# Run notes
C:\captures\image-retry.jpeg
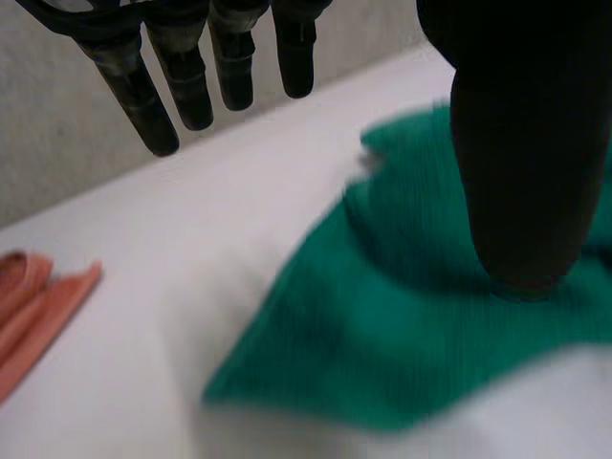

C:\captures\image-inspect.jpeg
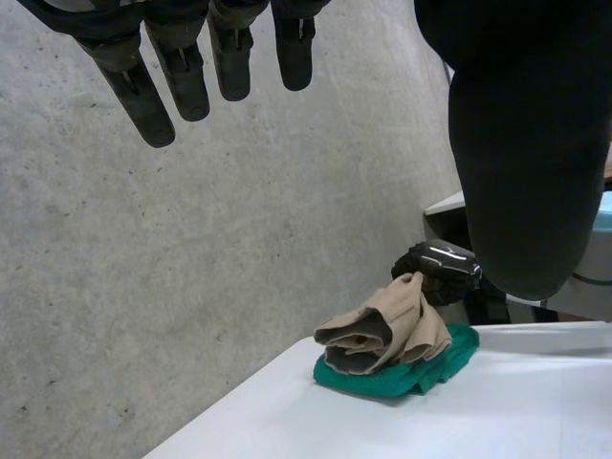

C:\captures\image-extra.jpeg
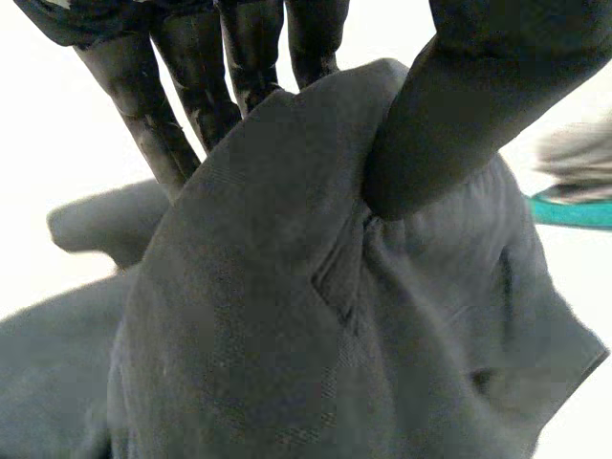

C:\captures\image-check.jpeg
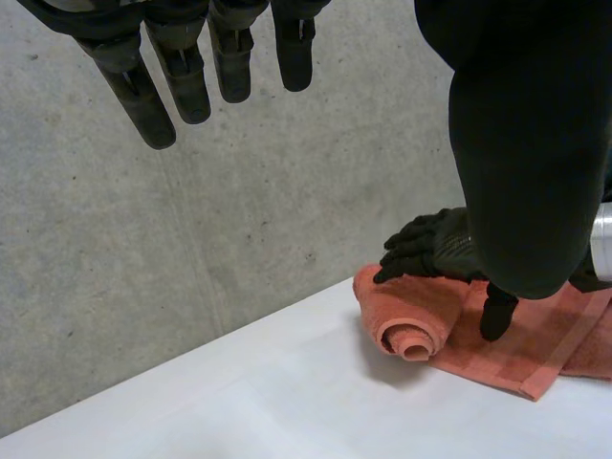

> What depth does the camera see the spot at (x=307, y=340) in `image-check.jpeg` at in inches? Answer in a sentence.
The estimated depth of the spot at (x=307, y=340) in `image-check.jpeg` from the camera is 22 inches.
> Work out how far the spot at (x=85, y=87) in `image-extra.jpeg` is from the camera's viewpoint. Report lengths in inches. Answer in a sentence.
Measured from the camera, the spot at (x=85, y=87) in `image-extra.jpeg` is 21 inches away.
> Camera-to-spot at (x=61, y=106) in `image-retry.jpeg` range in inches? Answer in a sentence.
In camera coordinates, the spot at (x=61, y=106) in `image-retry.jpeg` has a depth of 22 inches.
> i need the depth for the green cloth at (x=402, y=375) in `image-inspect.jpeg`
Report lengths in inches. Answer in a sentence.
The depth at the green cloth at (x=402, y=375) in `image-inspect.jpeg` is 20 inches.
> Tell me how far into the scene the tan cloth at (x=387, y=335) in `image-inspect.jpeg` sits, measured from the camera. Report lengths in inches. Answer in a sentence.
The estimated depth of the tan cloth at (x=387, y=335) in `image-inspect.jpeg` from the camera is 21 inches.
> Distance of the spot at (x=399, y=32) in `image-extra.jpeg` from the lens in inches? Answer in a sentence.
The spot at (x=399, y=32) in `image-extra.jpeg` lies at roughly 30 inches from the camera.
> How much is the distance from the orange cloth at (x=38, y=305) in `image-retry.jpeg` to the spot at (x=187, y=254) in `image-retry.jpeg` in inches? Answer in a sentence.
The straight-line distance between the orange cloth at (x=38, y=305) in `image-retry.jpeg` and the spot at (x=187, y=254) in `image-retry.jpeg` is 5 inches.
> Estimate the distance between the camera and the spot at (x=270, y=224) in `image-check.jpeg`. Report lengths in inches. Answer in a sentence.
The depth at the spot at (x=270, y=224) in `image-check.jpeg` is 28 inches.
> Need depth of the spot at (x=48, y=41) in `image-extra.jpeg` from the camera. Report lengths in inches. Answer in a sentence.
The distance between the lens and the spot at (x=48, y=41) in `image-extra.jpeg` is 20 inches.
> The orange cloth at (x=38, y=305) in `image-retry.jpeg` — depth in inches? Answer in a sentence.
The orange cloth at (x=38, y=305) in `image-retry.jpeg` appears at a camera distance of 12 inches.
